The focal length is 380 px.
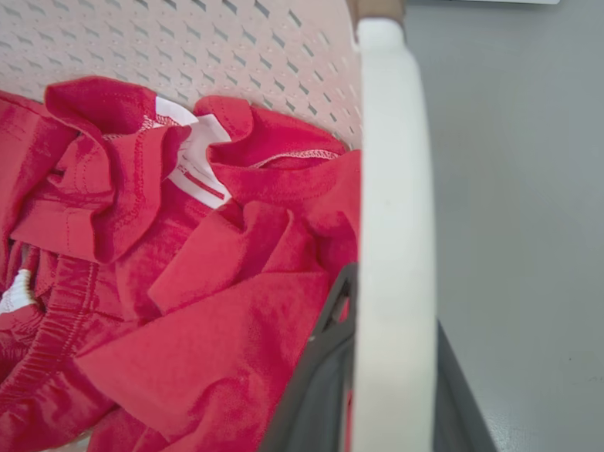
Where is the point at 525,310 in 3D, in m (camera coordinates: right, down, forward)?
(0.112, 0.043, 0.173)

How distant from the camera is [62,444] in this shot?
22.3 cm

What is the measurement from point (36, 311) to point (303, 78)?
0.596 ft

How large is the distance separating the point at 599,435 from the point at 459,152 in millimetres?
158

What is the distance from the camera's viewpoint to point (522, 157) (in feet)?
0.596

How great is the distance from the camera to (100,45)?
195 mm

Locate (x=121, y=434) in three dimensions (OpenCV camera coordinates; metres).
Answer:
(-0.093, 0.109, 0.210)

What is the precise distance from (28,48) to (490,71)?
0.230 metres

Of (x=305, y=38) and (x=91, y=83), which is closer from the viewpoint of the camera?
(x=305, y=38)

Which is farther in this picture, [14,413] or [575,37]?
[14,413]

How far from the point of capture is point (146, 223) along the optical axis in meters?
0.210

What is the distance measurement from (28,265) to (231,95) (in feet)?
0.458

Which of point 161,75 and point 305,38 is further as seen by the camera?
point 161,75

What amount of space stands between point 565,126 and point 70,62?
24.9cm

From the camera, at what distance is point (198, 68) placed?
0.638ft

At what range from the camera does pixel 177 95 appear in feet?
0.704

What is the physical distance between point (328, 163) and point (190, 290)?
3.36 inches

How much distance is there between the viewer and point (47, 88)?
206 mm

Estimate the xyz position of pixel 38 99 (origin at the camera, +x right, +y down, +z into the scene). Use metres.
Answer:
(-0.140, -0.068, 0.230)

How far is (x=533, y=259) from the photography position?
17.4cm

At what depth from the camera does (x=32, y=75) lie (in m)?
0.216
